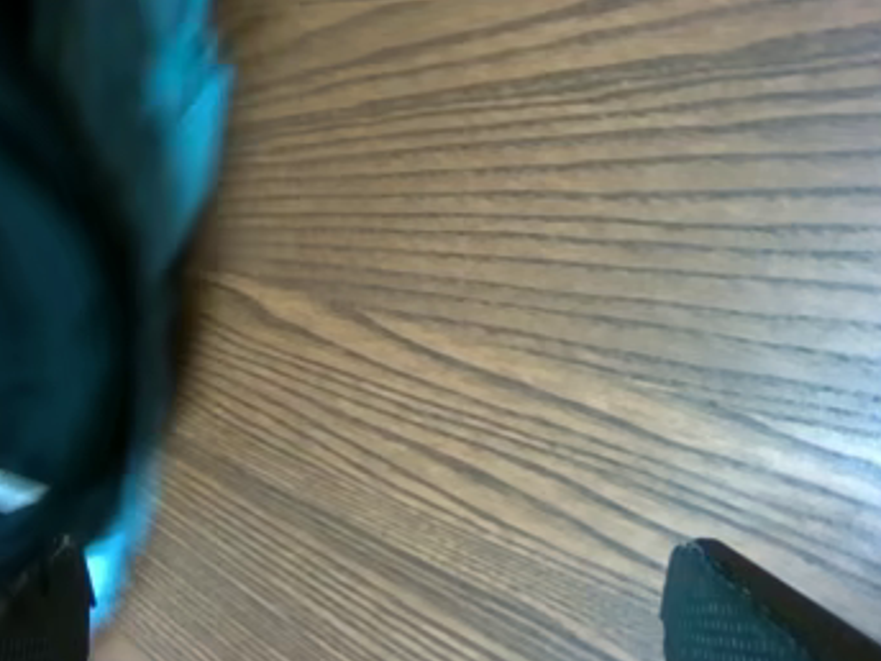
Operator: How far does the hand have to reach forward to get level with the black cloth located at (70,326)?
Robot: 0.220 m
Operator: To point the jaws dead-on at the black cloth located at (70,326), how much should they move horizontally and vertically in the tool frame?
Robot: 0.123 m to the left / 0.085 m down
